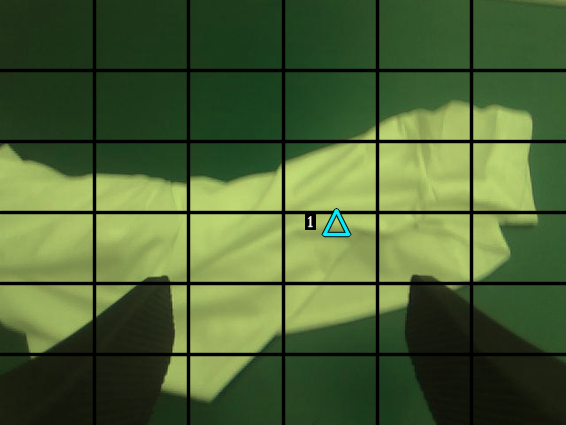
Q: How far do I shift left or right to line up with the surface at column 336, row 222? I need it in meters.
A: 0.041m right
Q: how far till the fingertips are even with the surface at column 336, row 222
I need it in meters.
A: around 0.207m
